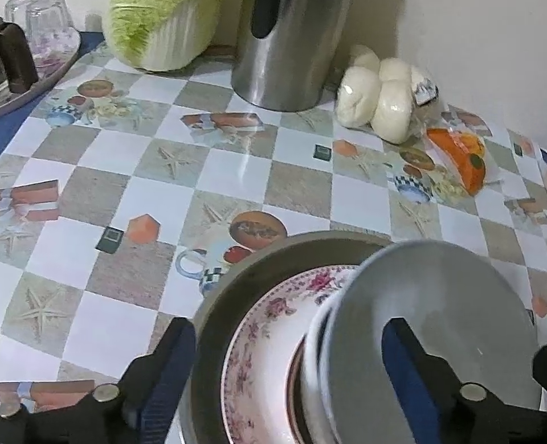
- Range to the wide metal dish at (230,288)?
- 22.1 cm
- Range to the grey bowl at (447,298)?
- 14.3 cm
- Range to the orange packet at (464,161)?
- 39.4 cm
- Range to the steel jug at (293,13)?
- 32.9 cm
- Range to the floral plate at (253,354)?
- 21.3 cm
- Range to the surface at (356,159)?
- 39.5 cm
